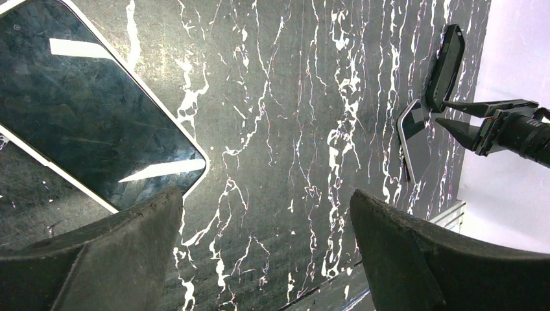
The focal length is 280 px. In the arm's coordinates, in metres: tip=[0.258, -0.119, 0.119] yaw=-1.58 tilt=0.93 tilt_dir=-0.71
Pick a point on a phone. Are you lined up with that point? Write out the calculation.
Phone: at (86, 119)
Spot straight below the gripper: (190, 162)
Offset right in the image ≈ -0.065 m
Offset up in the image ≈ 0.035 m
Image right, in the arm's axes = (cos(yaw), sin(yaw)) = (cos(-1.58), sin(-1.58)) = (-0.009, -1.000)
Image up, in the arm's axes = (-sin(yaw), cos(yaw)) = (1.000, -0.009)
Move = offset right · image right + offset up · image up = -0.065 · (-0.009, -1.000) + 0.035 · (1.000, -0.009) = (0.036, 0.065) m
Target = tip + move = (0.258, -0.119) + (0.036, 0.065) = (0.294, -0.054) m
Distance to move = √(0.036² + 0.065²) = 0.074 m
Lined up (within 0.02 m)? 0.074 ≥ 0.02, so no
